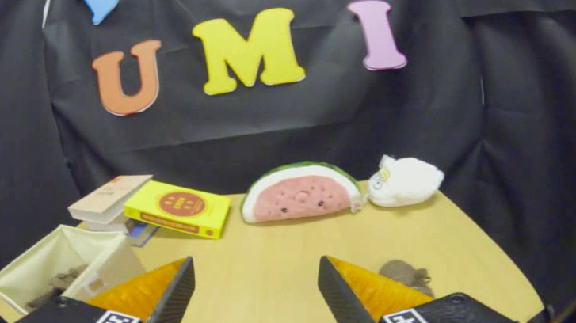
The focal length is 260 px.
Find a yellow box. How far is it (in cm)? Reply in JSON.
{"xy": [187, 210], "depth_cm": 62.7}
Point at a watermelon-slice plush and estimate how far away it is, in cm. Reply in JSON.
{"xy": [307, 188], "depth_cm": 60.6}
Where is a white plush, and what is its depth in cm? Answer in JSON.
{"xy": [405, 182], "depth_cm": 55.9}
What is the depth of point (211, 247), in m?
0.565
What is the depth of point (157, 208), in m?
0.599
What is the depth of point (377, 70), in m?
0.802
